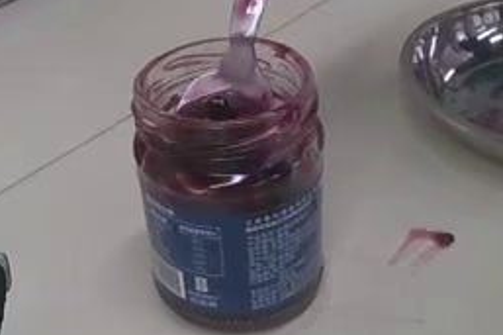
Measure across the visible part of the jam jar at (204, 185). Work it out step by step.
Actual span: about 5.1 cm
Edges: (141, 185), (320, 185)
Apparent span = 320 - 141 = 179 px
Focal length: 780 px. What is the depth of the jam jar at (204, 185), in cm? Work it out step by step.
Depth = focal length * actual span / apparent span = 780 * 5.1 / 179 = 22.2 cm
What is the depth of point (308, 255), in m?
0.237
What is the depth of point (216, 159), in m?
0.206
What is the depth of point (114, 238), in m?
0.288
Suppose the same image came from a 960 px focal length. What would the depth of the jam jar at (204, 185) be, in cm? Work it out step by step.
Depth = focal length * actual span / apparent span = 960 * 5.1 / 179 = 27.4 cm
